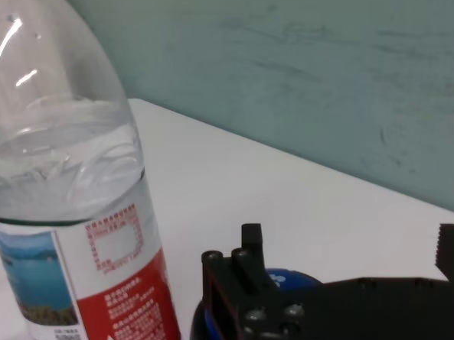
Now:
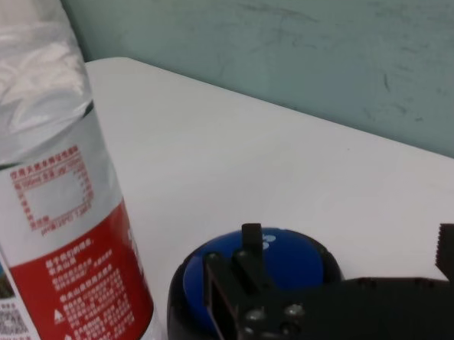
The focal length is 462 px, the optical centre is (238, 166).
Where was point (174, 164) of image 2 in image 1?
[188, 205]
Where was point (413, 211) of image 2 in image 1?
[405, 256]
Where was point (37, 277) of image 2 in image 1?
[97, 308]
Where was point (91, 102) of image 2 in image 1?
[143, 169]
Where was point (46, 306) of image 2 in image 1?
[101, 332]
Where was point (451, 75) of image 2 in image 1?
[439, 135]
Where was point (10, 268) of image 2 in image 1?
[77, 300]
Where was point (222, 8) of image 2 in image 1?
[233, 61]
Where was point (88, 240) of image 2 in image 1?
[137, 278]
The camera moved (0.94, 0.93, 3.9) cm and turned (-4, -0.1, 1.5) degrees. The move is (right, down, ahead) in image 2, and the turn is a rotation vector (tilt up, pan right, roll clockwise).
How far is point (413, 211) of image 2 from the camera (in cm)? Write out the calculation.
Same point in image 1: (405, 256)
Lens distortion: small
Without the rotation = (405, 256) rotated by (4, 0.1, -1.5) degrees = (406, 219)
Shift in y = 219 - 211 = 8 px, too small to triangulate
Depth ≈ 29.5 cm
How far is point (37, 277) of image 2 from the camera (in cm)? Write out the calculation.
Same point in image 1: (97, 308)
Lens distortion: small
Without the rotation = (97, 308) rotated by (4, 0.1, -1.5) degrees = (104, 277)
Shift in x = 104 - 37 = 67 px
Pixels from centre = 104 - 238 = -134 px
Depth = (focal length * move right - pixels from centre * move ahead) / shift = (462 * 0.94 - (-134) * 3.9) / 67 = (434.28 - (-522.6)) / 67 = 956.88 / 67 = 14.3 cm
